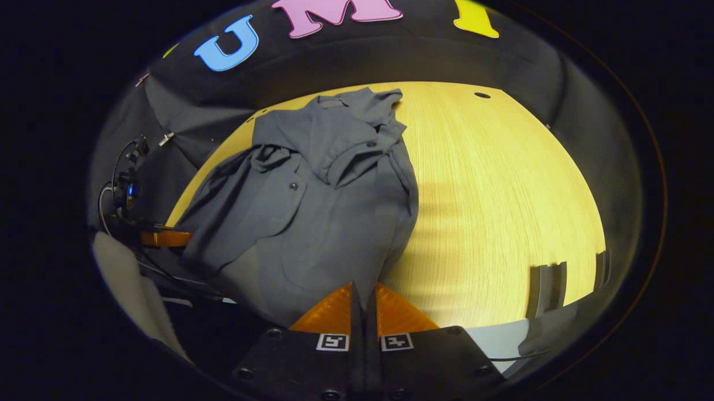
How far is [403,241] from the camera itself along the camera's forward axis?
0.576ft

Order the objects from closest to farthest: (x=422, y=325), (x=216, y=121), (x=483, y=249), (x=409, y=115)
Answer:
(x=422, y=325), (x=483, y=249), (x=409, y=115), (x=216, y=121)

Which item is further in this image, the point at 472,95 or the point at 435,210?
the point at 472,95

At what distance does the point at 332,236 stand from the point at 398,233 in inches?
2.59

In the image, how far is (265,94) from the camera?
23.28 inches

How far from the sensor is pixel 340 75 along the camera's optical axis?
0.52m

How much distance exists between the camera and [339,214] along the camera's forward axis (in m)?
0.20

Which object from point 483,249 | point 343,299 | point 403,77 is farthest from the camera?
point 403,77

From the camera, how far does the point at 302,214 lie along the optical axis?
8.26 inches

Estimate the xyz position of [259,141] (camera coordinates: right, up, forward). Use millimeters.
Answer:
(-168, 116, 276)

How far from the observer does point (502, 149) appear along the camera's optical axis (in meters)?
0.25

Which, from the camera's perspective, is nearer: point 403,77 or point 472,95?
point 472,95

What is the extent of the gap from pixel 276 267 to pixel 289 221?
6.2 cm

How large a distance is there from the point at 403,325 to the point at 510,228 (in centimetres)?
19.6

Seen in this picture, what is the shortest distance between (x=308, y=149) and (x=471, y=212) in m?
0.24

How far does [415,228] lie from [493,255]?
0.329 feet

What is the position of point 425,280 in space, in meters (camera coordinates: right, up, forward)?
(0.066, -0.087, 0.157)

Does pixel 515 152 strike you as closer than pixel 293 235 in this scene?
No

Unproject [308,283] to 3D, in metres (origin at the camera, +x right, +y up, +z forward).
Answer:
(-0.044, -0.083, 0.148)

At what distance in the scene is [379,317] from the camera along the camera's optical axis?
0.260 ft

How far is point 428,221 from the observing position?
204mm

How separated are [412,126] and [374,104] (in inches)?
4.15

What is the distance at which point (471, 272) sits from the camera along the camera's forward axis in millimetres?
153
